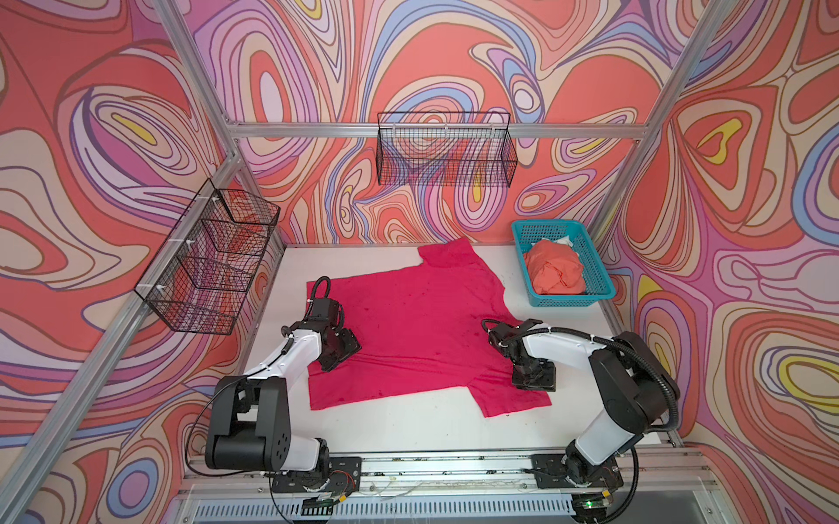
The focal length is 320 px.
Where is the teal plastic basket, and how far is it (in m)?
(524, 234), 1.207 m
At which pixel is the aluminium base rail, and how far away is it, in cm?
(443, 488), 73.6 cm
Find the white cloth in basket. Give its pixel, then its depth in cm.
(567, 243), 120.3 cm
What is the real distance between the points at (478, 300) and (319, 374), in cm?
54.0
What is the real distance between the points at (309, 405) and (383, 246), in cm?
64.9
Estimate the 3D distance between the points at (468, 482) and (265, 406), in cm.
52.9
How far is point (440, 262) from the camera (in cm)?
118.6
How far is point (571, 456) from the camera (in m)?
0.67
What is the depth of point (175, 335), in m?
0.74
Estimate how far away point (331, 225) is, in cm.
120.7
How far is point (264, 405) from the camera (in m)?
0.44
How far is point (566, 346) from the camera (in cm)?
57.0
